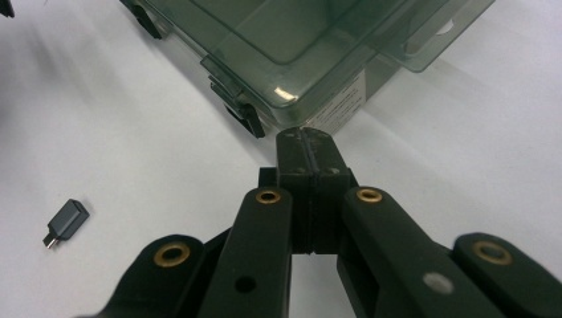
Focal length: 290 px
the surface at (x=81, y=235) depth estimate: 15.8 centimetres
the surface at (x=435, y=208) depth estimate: 11.3 centimetres
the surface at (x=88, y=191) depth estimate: 16.9 centimetres
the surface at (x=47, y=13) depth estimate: 26.6 centimetres
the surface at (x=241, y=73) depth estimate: 10.9 centimetres
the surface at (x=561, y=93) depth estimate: 11.6 centimetres
